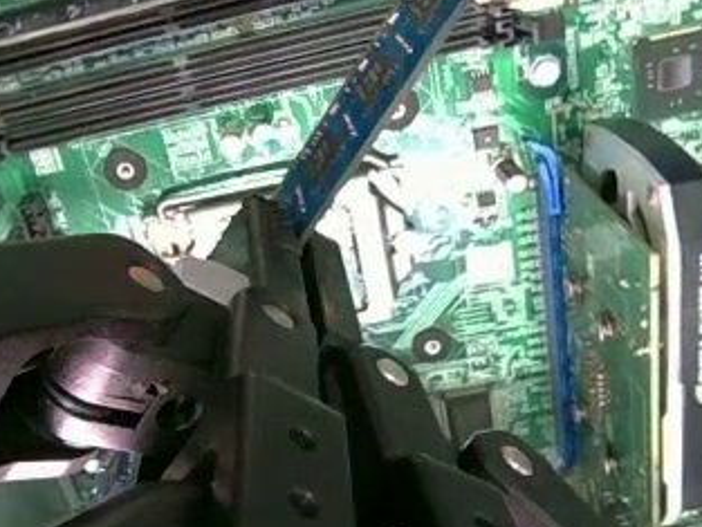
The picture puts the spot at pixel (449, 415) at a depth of 28.8 cm.
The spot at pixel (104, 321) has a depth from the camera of 10.5 cm.
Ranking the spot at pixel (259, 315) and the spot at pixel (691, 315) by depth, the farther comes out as the spot at pixel (691, 315).
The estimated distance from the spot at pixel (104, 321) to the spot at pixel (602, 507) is 20.0 cm.
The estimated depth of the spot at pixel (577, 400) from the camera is 26.8 cm.
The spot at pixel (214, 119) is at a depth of 24.0 cm.
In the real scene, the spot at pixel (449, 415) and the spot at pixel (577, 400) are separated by 4.0 cm, point to point.
